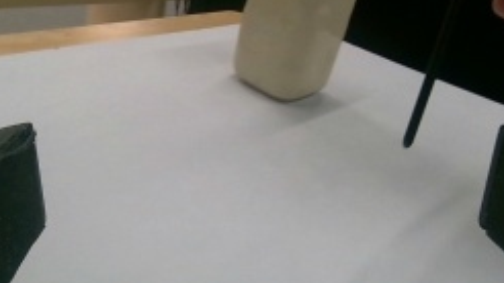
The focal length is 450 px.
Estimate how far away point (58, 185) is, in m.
0.267
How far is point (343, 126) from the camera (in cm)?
40.8
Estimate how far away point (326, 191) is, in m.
0.314
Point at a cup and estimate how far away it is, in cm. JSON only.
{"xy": [298, 9], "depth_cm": 38.3}
